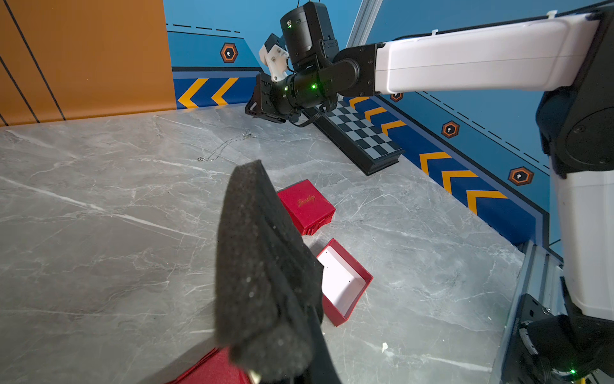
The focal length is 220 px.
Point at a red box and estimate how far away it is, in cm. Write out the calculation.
Position in the image: (310, 210)
Edges: (292, 185), (321, 226)
Apparent span = √((321 - 292)² + (226 - 185)²) = 50 px
Real span ≈ 9.3 cm
Depth = focal length · real span / apparent span = 220 · 9.3 / 50 = 40.9 cm
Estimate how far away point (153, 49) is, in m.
0.438
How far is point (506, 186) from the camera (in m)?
0.566
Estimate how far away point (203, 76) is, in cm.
53.2
